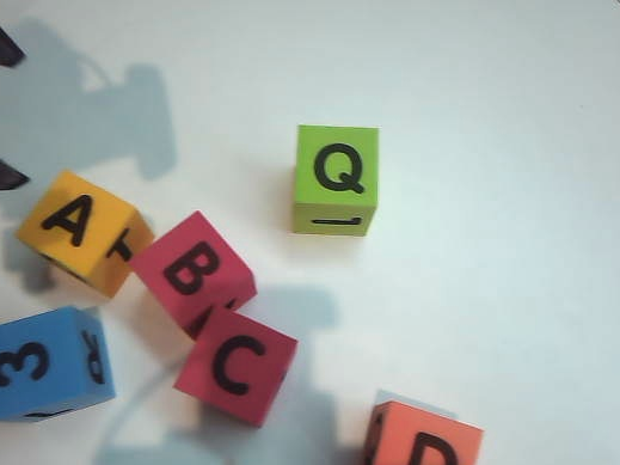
### If the red block @ column 234, row 369 were moved halfway toward the blue block @ column 45, row 361, would it then be left of the blue block @ column 45, row 361 in the camera's view?
no

### To increase the gap between the yellow-orange block @ column 80, row 226 and the lime-green cube @ column 336, row 173 by moving only the yellow-orange block @ column 80, row 226, do I sweep it right or left in the image?
left

### Suppose someone at the camera is told the lime-green cube @ column 336, row 173 is leftward of the blue block @ column 45, row 361. Were they told the truth?
no

### Suppose you tipped the photo onto its side so its top edge faced right. Which of the blue block @ column 45, row 361 or the yellow-orange block @ column 80, row 226 would sit nearer the right edge?
the yellow-orange block

### If this photo were rotated 180 degrees, would the yellow-orange block @ column 80, row 226 end up left of centre?
no

### If the photo were a map with north at the top, would the yellow-orange block @ column 80, row 226 be north of the blue block @ column 45, row 361?
yes

